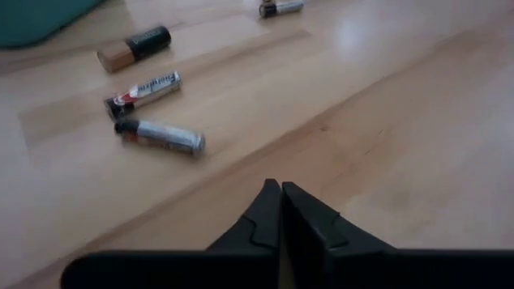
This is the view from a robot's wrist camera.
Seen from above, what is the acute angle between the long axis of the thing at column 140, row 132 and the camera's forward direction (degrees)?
About 81°.

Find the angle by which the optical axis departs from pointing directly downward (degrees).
About 40°.

